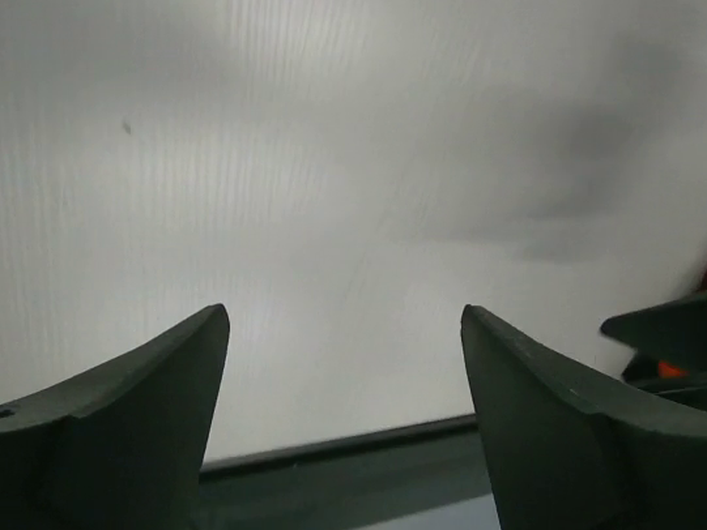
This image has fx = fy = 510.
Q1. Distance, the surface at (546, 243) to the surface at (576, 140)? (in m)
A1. 0.089

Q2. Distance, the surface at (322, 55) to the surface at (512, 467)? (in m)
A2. 0.222

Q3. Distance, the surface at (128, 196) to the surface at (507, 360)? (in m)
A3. 0.225

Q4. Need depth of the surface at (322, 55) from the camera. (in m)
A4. 0.262

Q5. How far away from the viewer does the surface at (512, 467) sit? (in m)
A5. 0.107

